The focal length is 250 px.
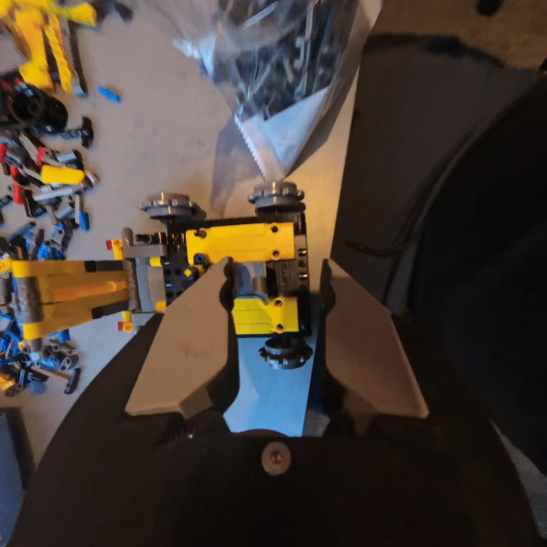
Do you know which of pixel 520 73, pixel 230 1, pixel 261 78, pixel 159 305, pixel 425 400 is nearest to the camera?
pixel 425 400

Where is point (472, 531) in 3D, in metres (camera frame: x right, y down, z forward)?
(0.033, 0.042, 0.039)

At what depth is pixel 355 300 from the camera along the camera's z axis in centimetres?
9.7

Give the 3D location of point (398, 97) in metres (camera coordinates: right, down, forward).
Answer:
(0.133, -0.186, 0.271)

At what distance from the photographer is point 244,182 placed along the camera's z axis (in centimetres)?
20.3

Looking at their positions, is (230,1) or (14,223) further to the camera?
(14,223)

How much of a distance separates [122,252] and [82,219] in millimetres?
67

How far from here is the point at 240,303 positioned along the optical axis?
16.5cm

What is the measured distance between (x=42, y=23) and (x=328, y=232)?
28.1cm

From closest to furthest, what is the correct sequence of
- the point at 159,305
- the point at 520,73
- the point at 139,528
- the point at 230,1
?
the point at 139,528, the point at 230,1, the point at 159,305, the point at 520,73

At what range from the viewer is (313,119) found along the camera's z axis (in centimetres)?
15.7

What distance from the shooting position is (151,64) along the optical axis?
8.17 inches

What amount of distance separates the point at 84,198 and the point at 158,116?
0.10 meters

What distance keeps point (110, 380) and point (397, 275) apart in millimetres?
261

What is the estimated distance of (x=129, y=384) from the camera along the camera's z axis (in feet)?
0.22

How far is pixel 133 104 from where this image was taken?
21.2cm

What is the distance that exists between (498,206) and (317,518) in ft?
0.77

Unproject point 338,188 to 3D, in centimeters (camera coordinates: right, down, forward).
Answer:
(5.0, -6.4, 19.2)

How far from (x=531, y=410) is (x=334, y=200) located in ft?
0.67

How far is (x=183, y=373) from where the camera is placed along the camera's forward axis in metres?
0.07

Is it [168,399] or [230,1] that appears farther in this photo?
[230,1]

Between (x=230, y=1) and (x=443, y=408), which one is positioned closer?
(x=443, y=408)

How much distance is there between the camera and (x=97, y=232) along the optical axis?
8.78 inches
